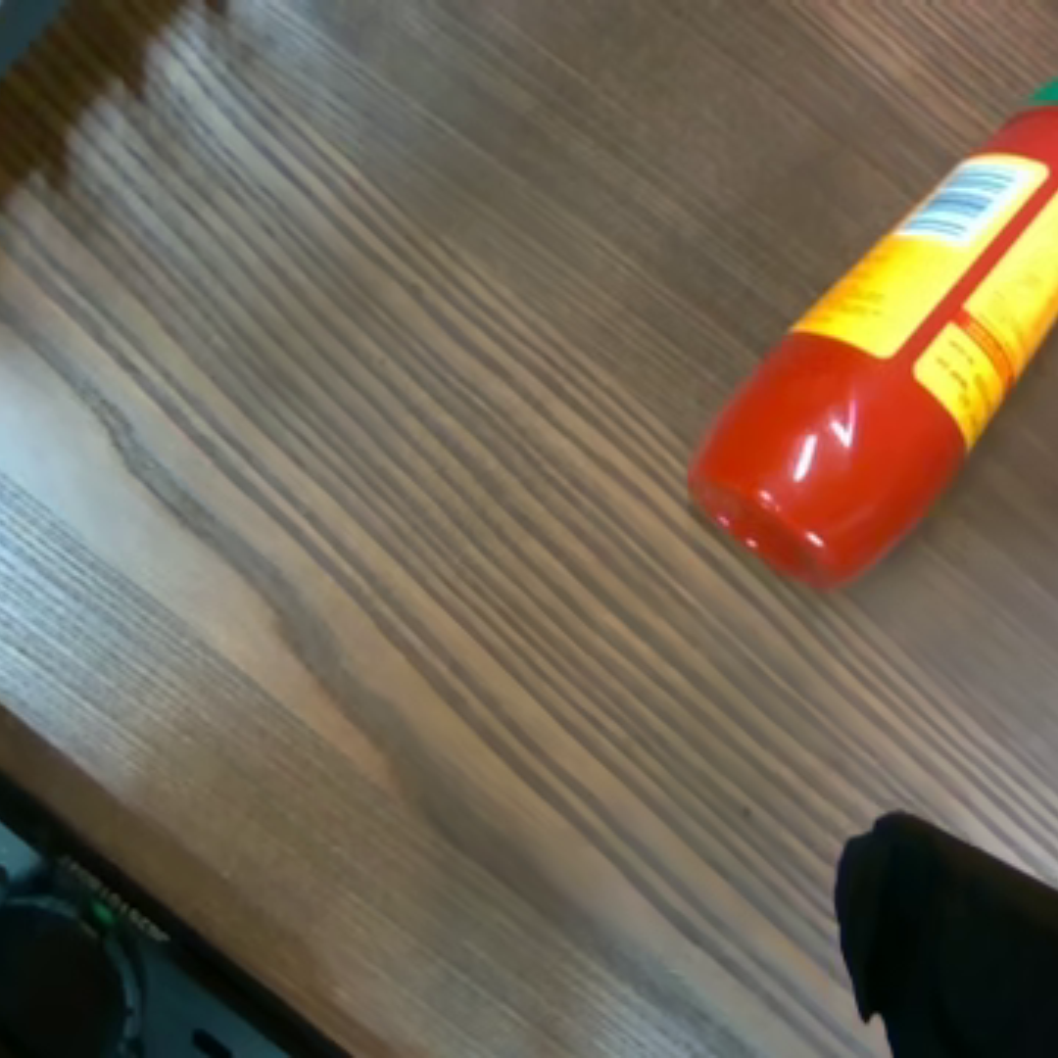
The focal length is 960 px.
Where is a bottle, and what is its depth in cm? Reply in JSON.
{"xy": [847, 430], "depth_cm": 25.1}
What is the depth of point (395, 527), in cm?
31.5
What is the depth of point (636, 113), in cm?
29.9
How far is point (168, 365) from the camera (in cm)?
31.4
